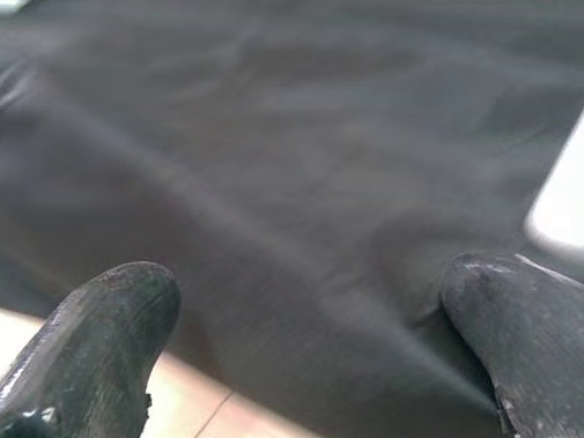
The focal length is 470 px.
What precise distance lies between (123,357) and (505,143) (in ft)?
0.405

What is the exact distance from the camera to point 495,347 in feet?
0.269

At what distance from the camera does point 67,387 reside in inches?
2.33

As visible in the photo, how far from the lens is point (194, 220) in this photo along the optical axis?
126 millimetres

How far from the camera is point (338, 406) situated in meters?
0.103

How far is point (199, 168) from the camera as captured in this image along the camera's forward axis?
0.138 metres

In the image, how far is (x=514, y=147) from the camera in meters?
0.141

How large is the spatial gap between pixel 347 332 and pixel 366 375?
0.40 inches

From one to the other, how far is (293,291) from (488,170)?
0.221 feet

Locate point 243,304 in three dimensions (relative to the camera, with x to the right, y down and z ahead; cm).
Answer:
(-1.2, 2.1, 11.5)

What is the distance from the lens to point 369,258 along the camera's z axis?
0.116 metres

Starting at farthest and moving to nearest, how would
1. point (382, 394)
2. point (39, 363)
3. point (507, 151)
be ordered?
point (507, 151)
point (382, 394)
point (39, 363)

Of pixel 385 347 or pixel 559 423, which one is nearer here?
pixel 559 423

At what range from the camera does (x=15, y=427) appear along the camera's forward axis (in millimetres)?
53

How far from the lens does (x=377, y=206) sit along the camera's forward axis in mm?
126

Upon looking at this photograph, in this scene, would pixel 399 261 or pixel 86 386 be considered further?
pixel 399 261

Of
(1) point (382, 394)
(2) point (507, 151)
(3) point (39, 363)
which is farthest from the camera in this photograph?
(2) point (507, 151)

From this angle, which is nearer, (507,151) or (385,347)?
(385,347)

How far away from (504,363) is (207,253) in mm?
74

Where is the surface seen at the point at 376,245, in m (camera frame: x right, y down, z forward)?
(0.021, 0.007, 0.118)

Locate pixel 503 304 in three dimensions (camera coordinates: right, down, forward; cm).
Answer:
(3.6, 1.5, 8.1)

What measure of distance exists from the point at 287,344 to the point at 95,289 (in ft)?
0.158

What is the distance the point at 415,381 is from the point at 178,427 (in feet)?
0.190
